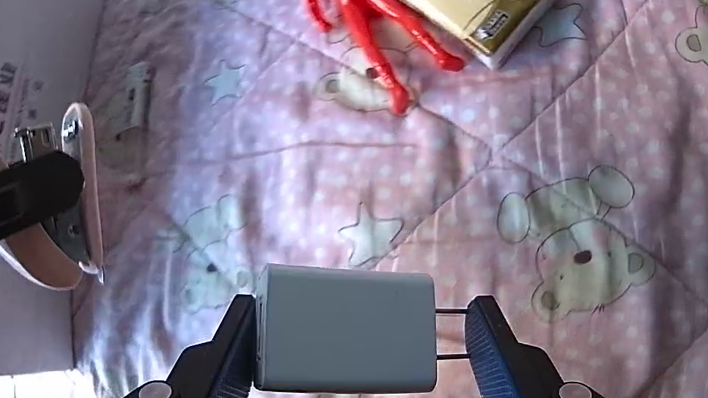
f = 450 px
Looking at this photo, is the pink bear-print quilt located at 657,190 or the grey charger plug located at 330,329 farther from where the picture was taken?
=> The pink bear-print quilt
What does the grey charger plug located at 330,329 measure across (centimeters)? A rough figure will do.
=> 3 centimeters
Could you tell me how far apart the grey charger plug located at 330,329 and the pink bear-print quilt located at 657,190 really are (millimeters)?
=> 142 millimeters
